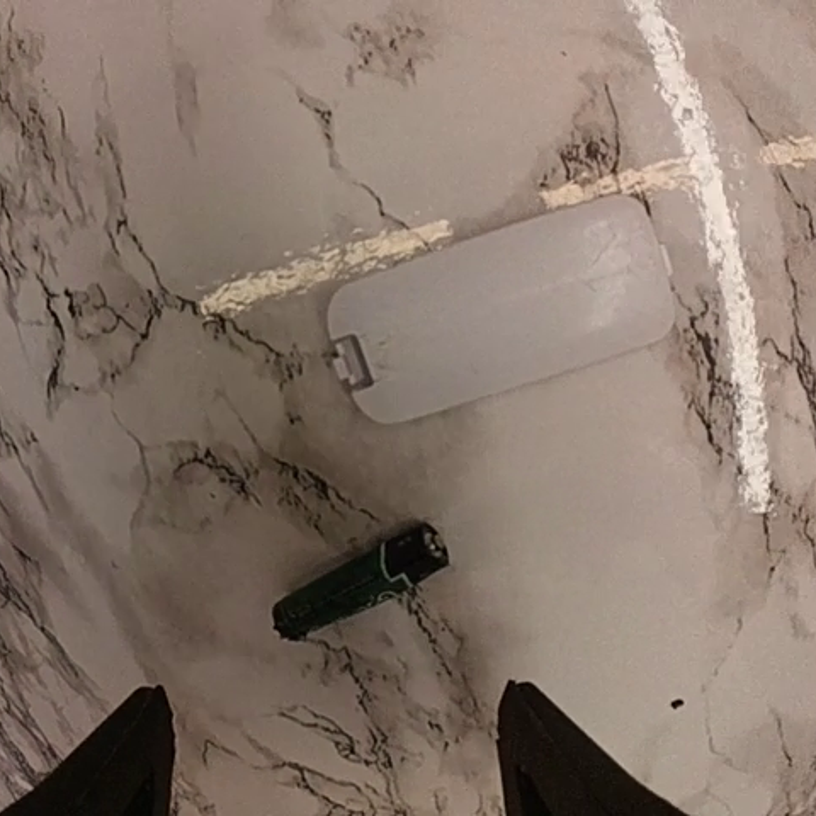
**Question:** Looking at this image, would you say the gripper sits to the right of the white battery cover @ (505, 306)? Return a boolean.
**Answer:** false

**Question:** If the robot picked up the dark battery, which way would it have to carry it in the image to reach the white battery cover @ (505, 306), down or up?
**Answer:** up

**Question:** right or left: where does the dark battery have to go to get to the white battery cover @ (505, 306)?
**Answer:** right

